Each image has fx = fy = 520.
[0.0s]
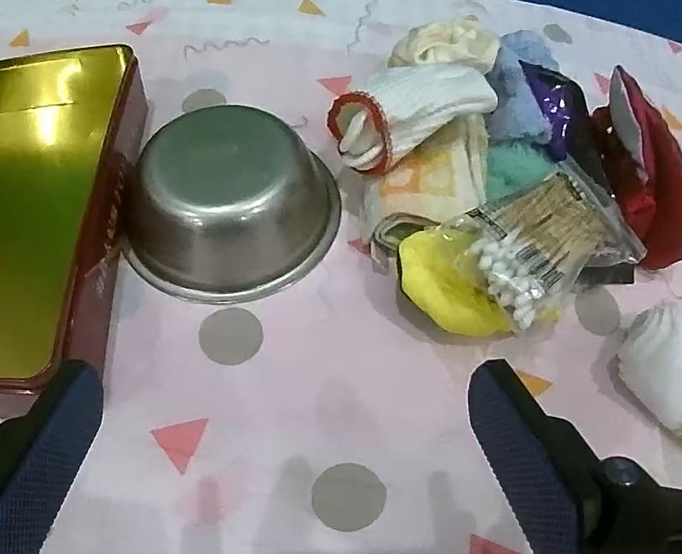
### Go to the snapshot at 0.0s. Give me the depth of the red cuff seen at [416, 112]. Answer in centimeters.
24.7 centimeters

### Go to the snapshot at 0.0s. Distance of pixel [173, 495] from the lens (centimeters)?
20.3 centimeters

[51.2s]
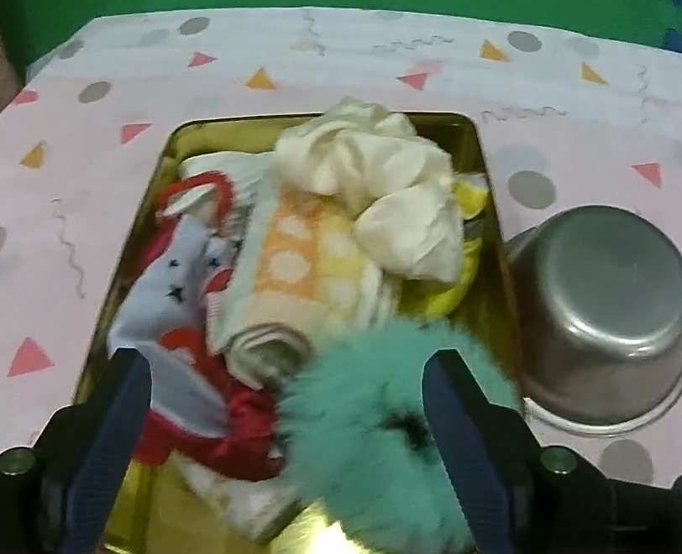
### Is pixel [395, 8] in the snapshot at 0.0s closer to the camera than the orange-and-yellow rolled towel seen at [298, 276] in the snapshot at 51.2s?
No

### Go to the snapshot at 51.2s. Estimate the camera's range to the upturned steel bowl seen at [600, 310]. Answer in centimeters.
20.8 centimeters

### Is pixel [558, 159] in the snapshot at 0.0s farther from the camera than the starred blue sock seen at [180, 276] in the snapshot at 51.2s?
Yes

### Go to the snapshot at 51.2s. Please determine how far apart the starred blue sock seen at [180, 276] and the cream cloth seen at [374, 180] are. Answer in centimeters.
8.5 centimeters

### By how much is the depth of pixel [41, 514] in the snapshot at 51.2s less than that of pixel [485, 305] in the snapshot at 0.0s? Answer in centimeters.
17.5 centimeters

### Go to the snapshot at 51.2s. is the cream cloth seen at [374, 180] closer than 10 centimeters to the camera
No

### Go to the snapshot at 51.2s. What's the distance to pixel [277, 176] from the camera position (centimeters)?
22.2 centimeters

